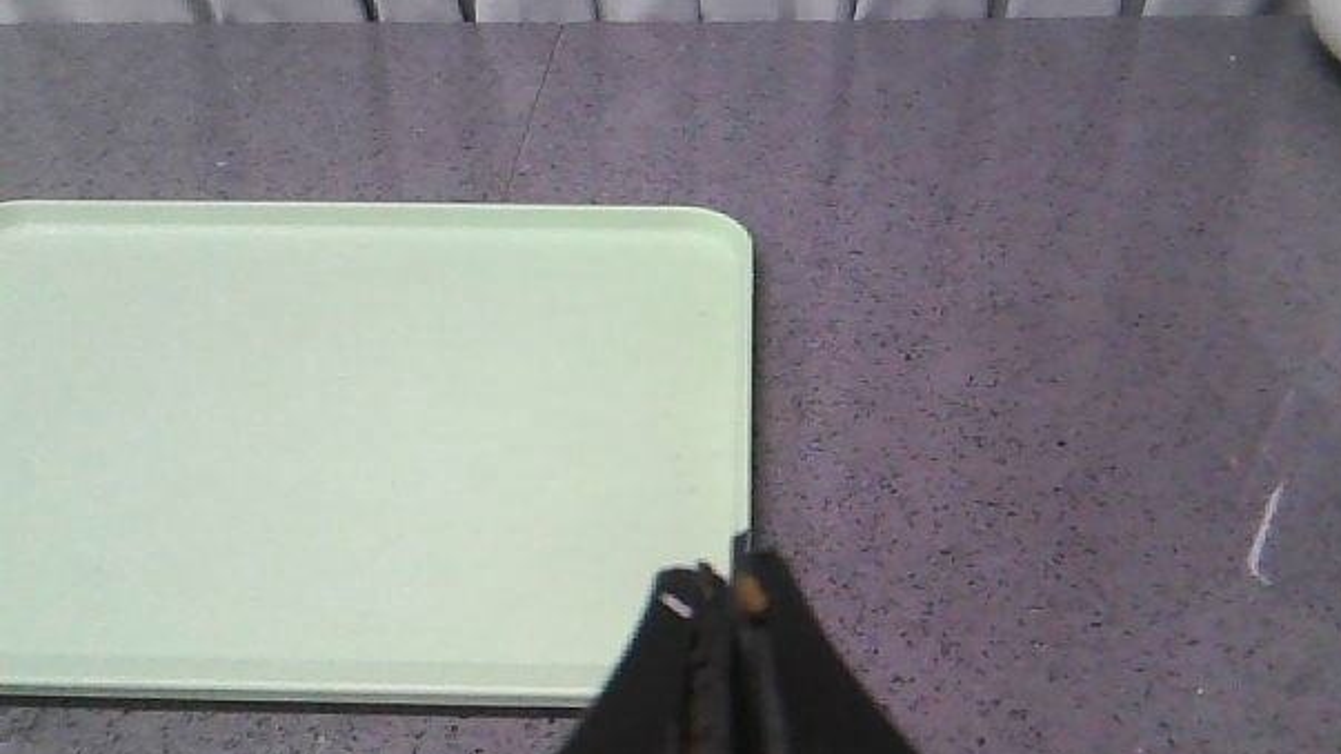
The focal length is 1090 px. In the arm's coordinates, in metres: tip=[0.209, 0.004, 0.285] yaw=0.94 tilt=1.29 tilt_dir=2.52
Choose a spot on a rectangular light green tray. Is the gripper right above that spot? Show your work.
Rectangular light green tray: at (334, 450)
Spot straight below the gripper: below the picture
Offset right in the picture ≈ -0.147 m
Offset up in the picture ≈ 0.222 m
Picture right, in the arm's axes = (cos(yaw), sin(yaw)) = (cos(0.94), sin(0.94)) = (0.590, 0.808)
Picture up, in the arm's axes = (-sin(yaw), cos(yaw)) = (-0.808, 0.590)
Move = offset right × picture right + offset up × picture up = -0.147 × (0.590, 0.808) + 0.222 × (-0.808, 0.590) = (-0.266, 0.012) m
New position = tip + move = (0.209, 0.004) + (-0.266, 0.012) = (-0.057, 0.016) m
Distance to move = √((-0.266)² + 0.012²) = 0.266 m
Lined up (within 0.02 m)? 0.266 ≥ 0.02, so no
